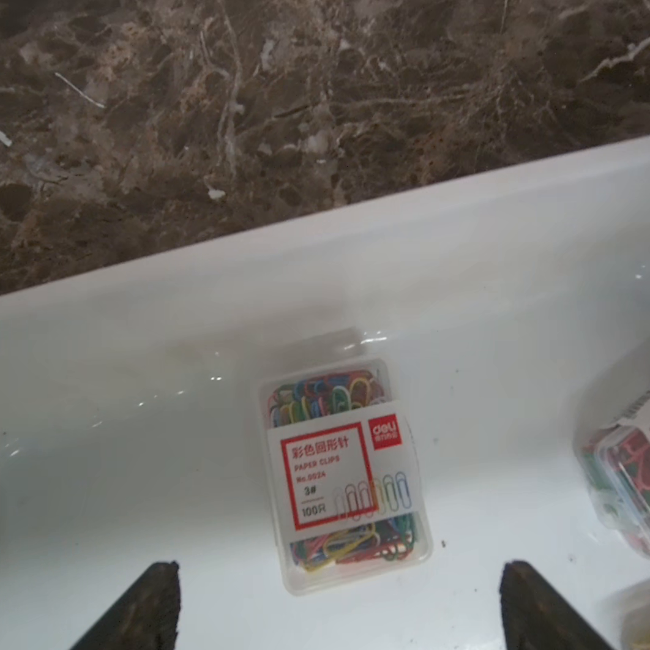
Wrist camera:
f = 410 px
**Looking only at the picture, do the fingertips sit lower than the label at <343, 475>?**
Yes.

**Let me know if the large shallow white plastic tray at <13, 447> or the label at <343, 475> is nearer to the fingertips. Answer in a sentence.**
The label sits closer.

